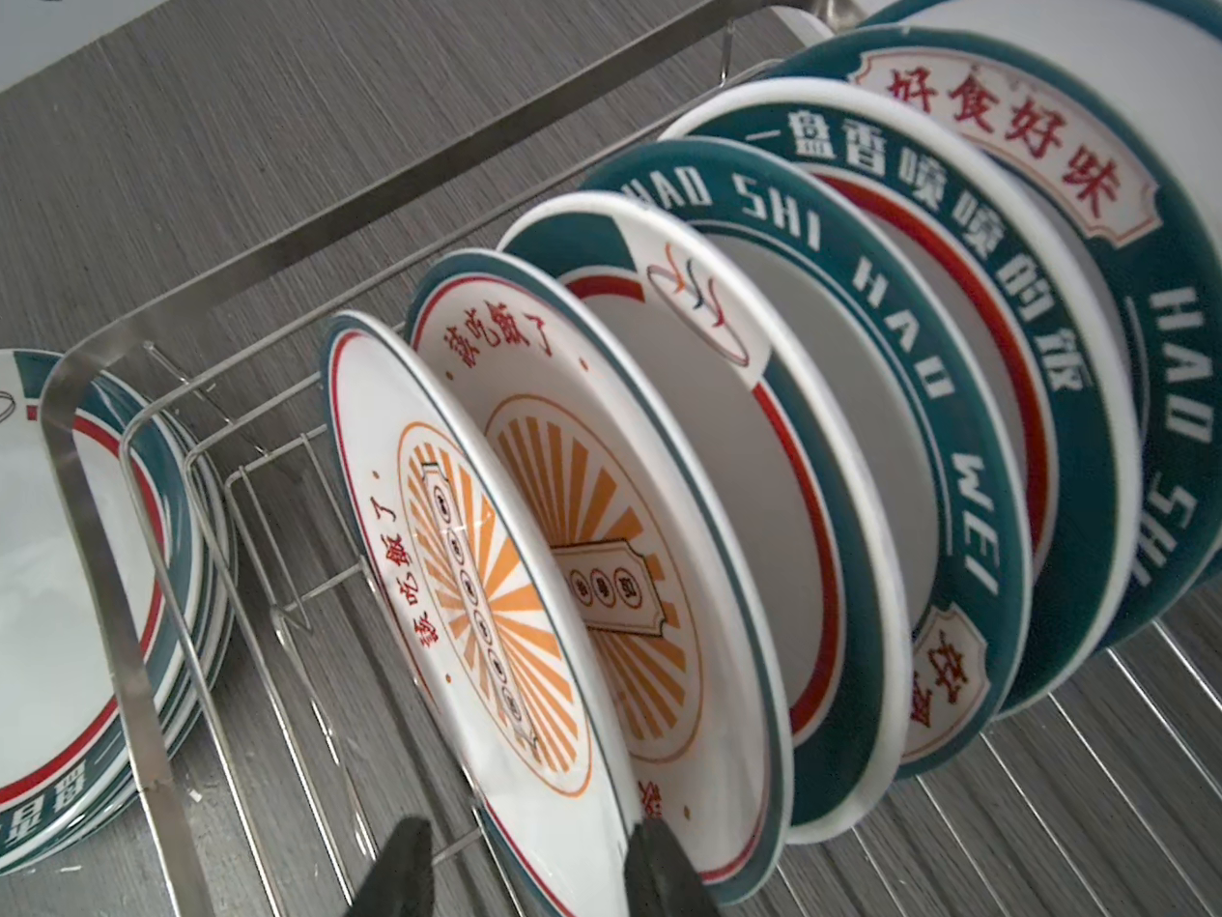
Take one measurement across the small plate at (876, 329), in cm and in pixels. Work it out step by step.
Actual size ≈ 13.0 cm
Edges: (709, 138), (1005, 692)
Size in the image = √((1005 - 709)² + (692 - 138)²) = 628 px
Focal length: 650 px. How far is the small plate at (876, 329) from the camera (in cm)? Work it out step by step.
Distance = focal length × actual size / size in the image = 650 × 13.0 / 628 = 13.5 cm
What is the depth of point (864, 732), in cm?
13.2
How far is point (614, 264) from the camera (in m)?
0.157
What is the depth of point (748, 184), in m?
0.149
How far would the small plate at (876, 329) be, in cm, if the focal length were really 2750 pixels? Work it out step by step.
Distance = focal length × actual size / size in the image = 2750 × 13.0 / 628 = 56.9 cm
